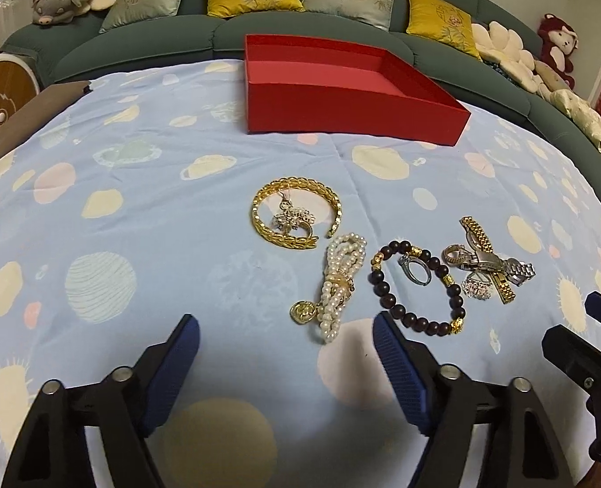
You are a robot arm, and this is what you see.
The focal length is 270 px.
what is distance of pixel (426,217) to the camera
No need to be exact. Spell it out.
Twenty centimetres.
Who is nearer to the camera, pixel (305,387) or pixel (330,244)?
Pixel (305,387).
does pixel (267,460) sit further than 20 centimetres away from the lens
No.
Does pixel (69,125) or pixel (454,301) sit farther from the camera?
Pixel (69,125).
